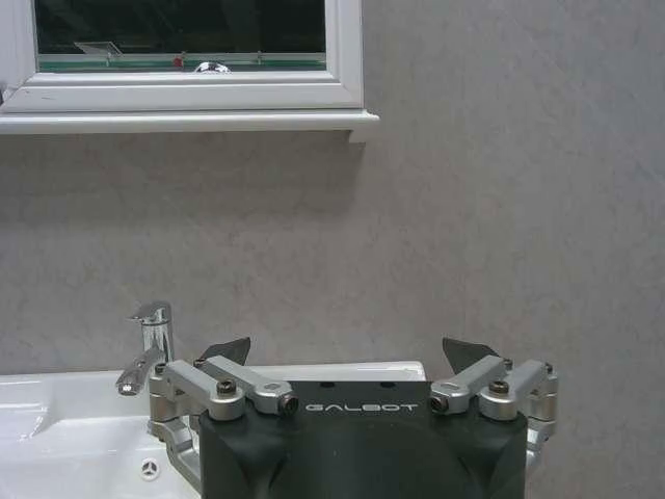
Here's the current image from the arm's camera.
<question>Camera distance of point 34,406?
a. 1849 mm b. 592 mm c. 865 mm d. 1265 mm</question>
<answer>b. 592 mm</answer>
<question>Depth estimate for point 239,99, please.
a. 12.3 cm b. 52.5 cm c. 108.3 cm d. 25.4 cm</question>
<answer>b. 52.5 cm</answer>
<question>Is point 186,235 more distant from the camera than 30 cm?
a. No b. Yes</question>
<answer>b. Yes</answer>
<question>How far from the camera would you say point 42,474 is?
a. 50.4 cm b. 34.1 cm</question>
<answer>a. 50.4 cm</answer>
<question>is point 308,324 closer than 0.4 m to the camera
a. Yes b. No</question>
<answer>b. No</answer>
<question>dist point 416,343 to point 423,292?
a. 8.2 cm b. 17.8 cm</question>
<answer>a. 8.2 cm</answer>
